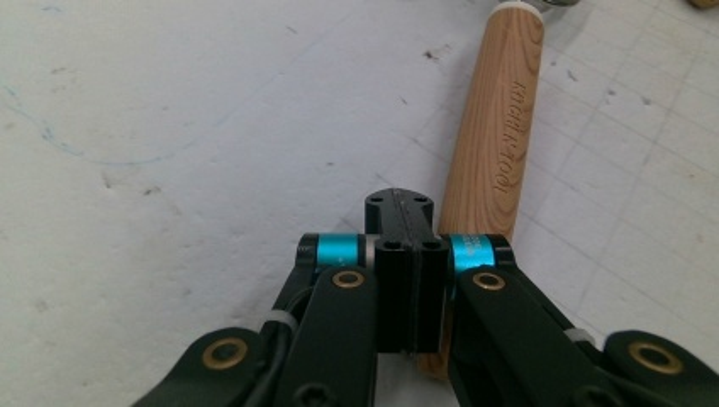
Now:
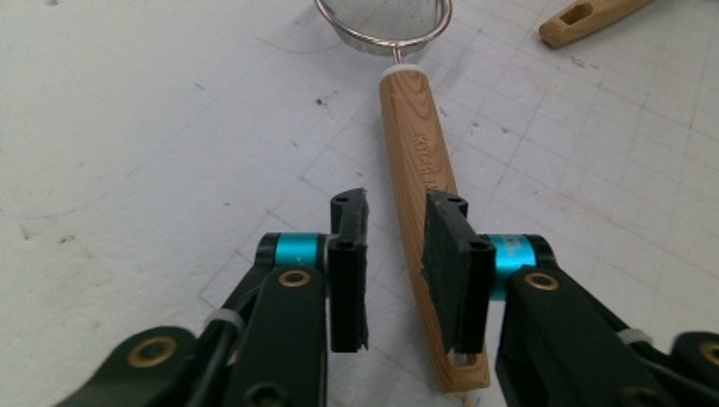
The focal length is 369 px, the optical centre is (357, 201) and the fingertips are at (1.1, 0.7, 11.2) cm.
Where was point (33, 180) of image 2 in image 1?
[113, 122]
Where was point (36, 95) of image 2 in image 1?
[114, 30]
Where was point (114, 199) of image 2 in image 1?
[202, 149]
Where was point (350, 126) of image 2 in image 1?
[466, 85]
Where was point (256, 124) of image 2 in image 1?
[359, 76]
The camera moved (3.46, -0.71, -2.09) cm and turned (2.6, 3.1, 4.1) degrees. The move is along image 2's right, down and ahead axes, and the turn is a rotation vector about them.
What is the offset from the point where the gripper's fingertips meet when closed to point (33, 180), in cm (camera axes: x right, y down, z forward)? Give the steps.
In image 1: (113, 122)
Lens distortion: small
With the camera's turn undone = (113, 122) rotated by (-2.6, -3.1, -4.1) degrees = (81, 155)
Parallax in x = 81 − 33 = 48 px
Pixels from centre = 81 − 357 = -276 px
Depth = (focal length × move right − pixels from centre × move ahead) ÷ parallax = (369 × 3.46 − (-276) × (-2.09)) ÷ 48 = (1276.74 − 576.84) ÷ 48 = 699.9 ÷ 48 = 14.6 cm
Right of the camera ≈ -13.0 cm
Down from the camera ≈ -0.8 cm
From the fingertips = (right, down, depth) − fingertips = (-13.0, -0.8, 14.6) − (1.1, 0.7, 11.2) = (-14.1, -1.5, 3.4) cm
Between the fingers? no
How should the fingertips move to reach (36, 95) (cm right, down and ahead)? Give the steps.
In image 1: (114, 30)
Lens distortion: small
With the camera's turn undone = (114, 30) rotated by (-2.6, -3.1, -4.1) degrees = (78, 62)
Parallax in x = 78 − 36 = 42 px
Pixels from centre = 78 − 357 = -279 px
Depth = (focal length × move right − pixels from centre × move ahead) ÷ parallax = (369 × 3.46 − (-279) × (-2.09)) ÷ 42 = (1276.74 − 583.11) ÷ 42 = 693.63 ÷ 42 = 16.5 cm
Right of the camera ≈ -14.5 cm
Down from the camera ≈ -4.8 cm
From the fingertips = (right, down, depth) − fingertips = (-14.5, -4.8, 16.5) − (1.1, 0.7, 11.2) = (-15.6, -5.5, 5.3) cm
Between the fingers? no
